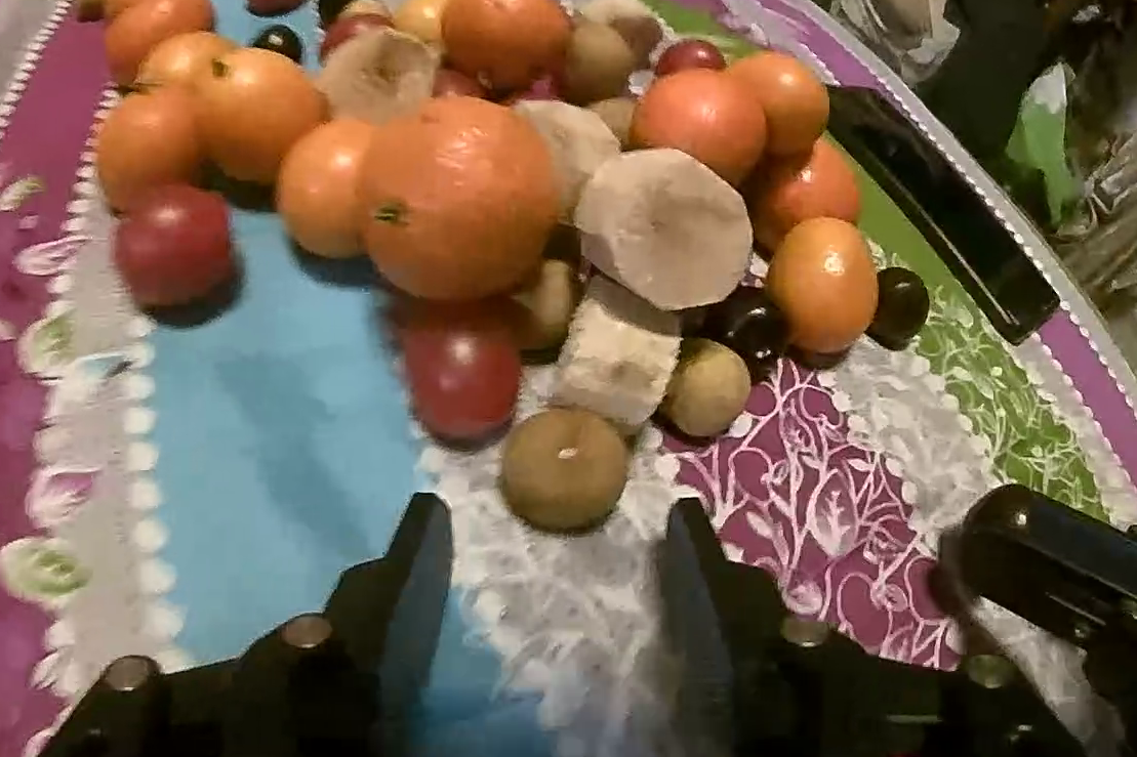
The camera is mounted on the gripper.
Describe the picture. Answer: A black two-fingered gripper reaches toward a pile of orange, red, brown and dark fruits and pale slices on a colourful patterned cloth.
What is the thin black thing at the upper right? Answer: a flat, dark, glossy rectangular object
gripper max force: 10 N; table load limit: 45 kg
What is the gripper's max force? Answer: 10 N
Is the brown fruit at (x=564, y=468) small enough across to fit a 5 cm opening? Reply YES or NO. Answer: YES
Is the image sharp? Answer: No, it looks somewhat soft and slightly blurry.
